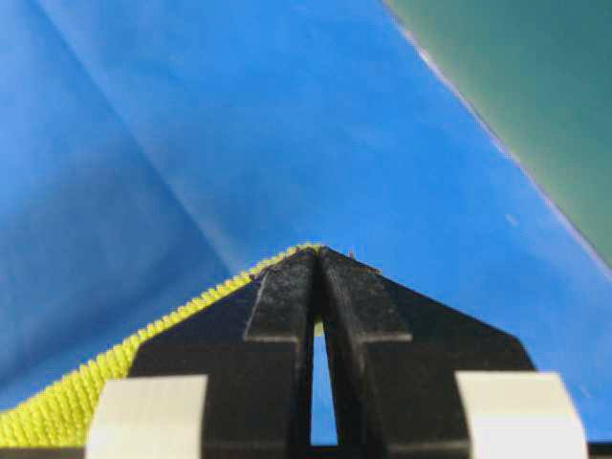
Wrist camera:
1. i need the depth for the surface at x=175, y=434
approximately 7.6 centimetres
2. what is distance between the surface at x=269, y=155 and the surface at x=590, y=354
approximately 21.6 centimetres
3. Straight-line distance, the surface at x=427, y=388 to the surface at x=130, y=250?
approximately 29.6 centimetres
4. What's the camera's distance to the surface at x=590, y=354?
approximately 35.0 centimetres
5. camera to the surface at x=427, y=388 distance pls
approximately 7.7 centimetres
